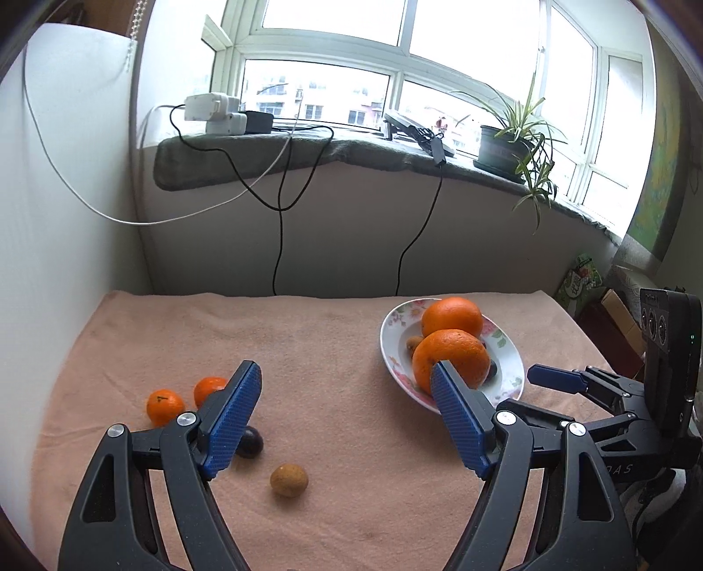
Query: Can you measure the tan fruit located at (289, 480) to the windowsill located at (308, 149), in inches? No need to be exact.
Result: roughly 16 in
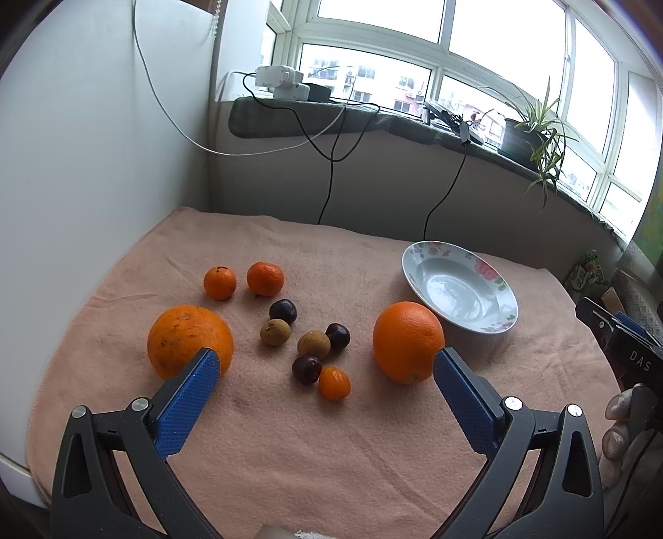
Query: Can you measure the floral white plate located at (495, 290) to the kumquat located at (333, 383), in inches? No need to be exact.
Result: roughly 11 in
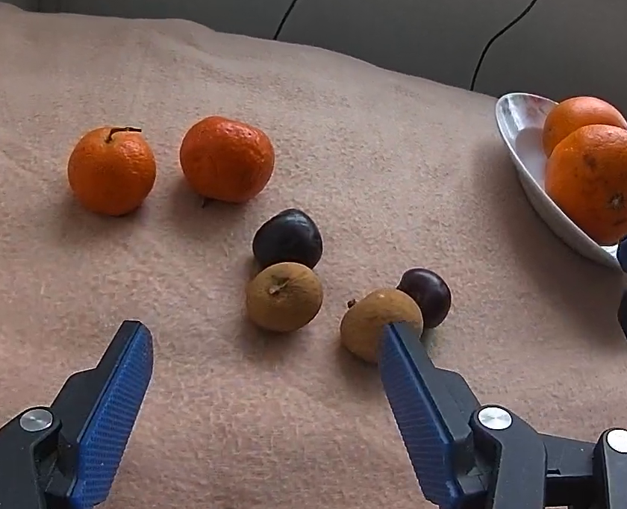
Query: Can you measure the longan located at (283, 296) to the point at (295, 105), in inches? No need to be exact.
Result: roughly 6 in
